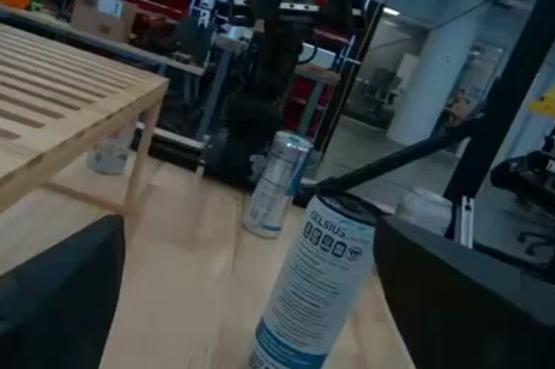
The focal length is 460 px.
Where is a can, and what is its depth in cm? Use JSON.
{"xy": [330, 258], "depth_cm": 30.5}
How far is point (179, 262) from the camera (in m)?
0.488
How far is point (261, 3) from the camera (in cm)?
59.7
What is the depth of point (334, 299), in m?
0.313
